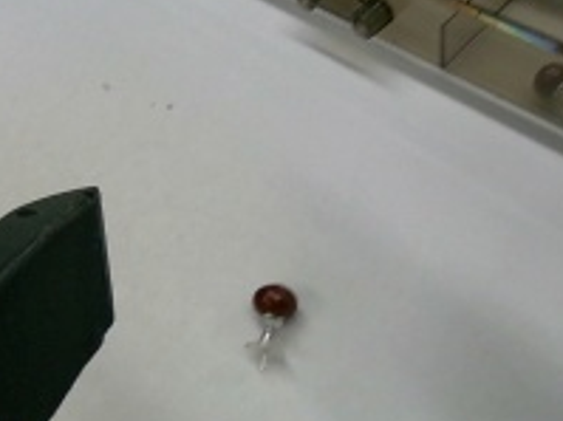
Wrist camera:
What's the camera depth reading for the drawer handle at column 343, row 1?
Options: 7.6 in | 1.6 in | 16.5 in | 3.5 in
7.6 in
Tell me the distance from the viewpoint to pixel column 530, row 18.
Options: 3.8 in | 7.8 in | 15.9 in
7.8 in
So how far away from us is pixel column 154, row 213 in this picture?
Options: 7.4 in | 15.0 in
7.4 in
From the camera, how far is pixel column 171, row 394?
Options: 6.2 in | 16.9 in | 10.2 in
6.2 in
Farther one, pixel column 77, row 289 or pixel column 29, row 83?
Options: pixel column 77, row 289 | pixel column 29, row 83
pixel column 29, row 83
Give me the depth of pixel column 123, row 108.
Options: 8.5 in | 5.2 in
8.5 in
